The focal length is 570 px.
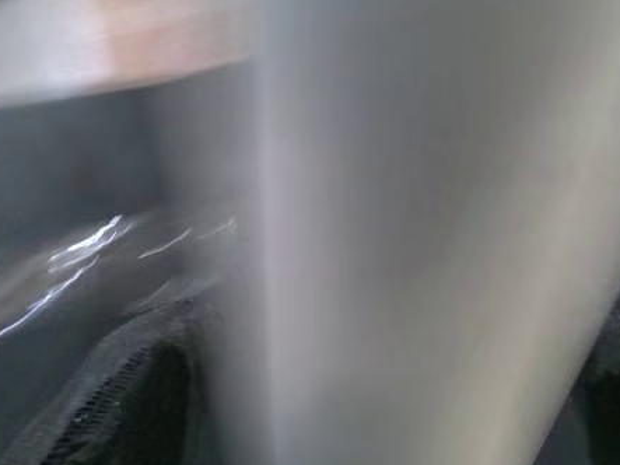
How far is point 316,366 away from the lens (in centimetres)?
7.4

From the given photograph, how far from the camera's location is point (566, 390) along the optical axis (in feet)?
0.254

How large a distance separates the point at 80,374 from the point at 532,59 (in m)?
0.068

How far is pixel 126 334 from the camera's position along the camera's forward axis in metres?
0.084

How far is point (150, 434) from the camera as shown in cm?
7.3

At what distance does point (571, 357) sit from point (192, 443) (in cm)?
5.8

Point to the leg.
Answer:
(451,241)

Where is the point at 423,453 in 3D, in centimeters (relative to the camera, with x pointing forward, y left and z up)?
(7.3, -1.5, -2.9)

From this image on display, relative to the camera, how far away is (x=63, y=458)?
0.062 meters

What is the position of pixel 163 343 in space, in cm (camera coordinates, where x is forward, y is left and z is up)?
(8.1, 2.1, -1.6)

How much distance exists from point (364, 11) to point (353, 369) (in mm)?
41

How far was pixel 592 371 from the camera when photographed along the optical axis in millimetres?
76

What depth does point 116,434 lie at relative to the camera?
6.6 centimetres

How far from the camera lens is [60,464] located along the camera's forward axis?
0.062 meters
